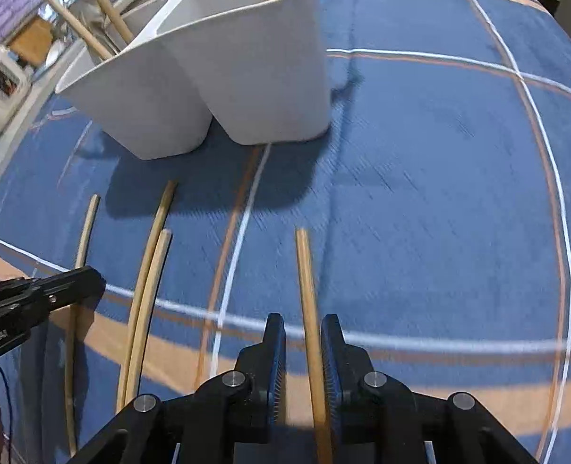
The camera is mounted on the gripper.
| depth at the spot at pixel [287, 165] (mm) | 162 |
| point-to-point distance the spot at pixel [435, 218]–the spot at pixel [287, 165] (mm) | 85 |
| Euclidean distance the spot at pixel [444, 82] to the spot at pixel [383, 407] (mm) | 196 |
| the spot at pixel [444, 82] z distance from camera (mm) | 159 |
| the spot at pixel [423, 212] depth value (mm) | 132 |
